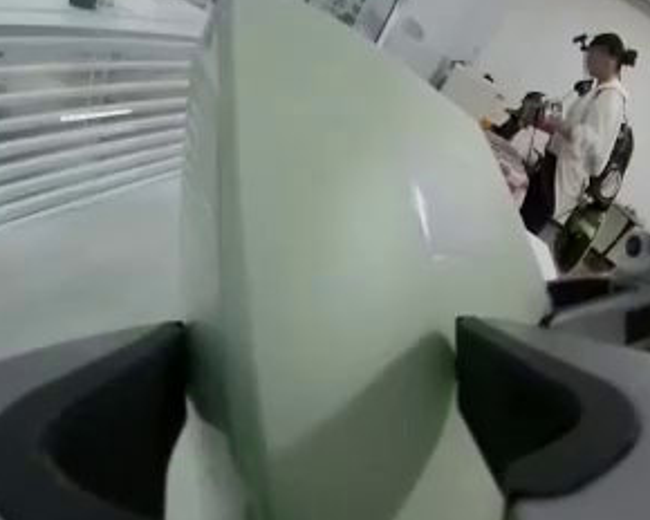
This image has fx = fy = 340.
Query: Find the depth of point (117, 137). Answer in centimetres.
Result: 27.6 cm
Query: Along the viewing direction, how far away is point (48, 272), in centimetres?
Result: 21.7 cm
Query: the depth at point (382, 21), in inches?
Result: 21.1 in
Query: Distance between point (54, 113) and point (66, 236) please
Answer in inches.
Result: 4.0 in
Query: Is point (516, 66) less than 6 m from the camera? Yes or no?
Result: Yes
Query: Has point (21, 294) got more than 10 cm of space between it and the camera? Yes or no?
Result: Yes
